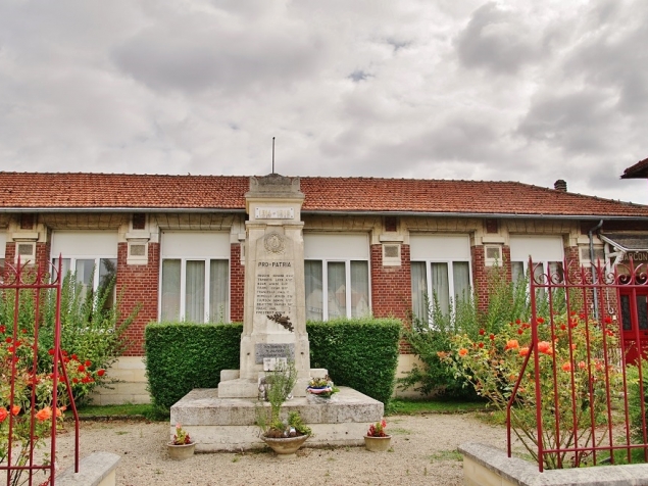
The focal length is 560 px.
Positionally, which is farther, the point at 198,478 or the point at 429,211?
the point at 429,211

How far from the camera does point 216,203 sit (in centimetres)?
1220

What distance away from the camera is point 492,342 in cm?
852

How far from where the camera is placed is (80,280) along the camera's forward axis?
1190 cm

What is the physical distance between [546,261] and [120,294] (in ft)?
31.2

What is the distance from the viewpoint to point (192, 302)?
12.1m

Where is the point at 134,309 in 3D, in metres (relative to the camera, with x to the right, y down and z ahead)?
(-3.94, 1.39, 11.45)

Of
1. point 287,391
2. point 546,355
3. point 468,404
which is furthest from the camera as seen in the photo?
point 468,404

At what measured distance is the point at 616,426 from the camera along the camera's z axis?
8.35 m

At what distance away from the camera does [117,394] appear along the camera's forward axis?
1128 cm

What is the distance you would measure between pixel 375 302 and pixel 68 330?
6.24m

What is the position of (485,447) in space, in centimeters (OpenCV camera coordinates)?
(145, 185, 508)

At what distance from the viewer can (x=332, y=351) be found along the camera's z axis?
32.8ft

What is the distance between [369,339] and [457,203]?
4736 millimetres

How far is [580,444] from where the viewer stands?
7.30 m

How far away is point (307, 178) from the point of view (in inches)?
560

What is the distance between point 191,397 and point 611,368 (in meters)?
5.63

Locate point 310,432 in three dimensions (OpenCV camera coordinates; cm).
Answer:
(-17, 243, 715)

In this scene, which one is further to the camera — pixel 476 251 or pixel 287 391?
pixel 476 251

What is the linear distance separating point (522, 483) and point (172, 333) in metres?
6.97

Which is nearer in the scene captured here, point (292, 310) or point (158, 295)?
point (292, 310)

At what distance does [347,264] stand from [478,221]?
316 centimetres

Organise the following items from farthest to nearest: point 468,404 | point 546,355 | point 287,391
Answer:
point 468,404 → point 287,391 → point 546,355
